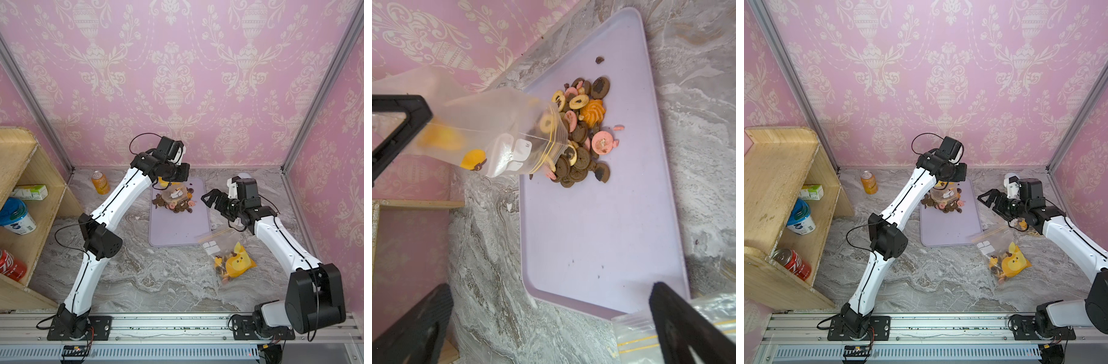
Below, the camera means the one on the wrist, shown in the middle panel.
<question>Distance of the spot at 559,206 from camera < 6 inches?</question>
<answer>no</answer>
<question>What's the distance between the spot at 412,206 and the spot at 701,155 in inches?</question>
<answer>24.8 inches</answer>
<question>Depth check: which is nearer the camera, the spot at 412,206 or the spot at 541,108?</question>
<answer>the spot at 541,108</answer>
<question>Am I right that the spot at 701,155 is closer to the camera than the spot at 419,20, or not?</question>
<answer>yes</answer>
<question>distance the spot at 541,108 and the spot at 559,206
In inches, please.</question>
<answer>6.3 inches</answer>
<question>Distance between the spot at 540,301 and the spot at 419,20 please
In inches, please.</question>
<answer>22.3 inches</answer>
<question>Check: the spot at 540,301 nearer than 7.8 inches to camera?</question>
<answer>no</answer>
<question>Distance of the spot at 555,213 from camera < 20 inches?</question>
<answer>yes</answer>
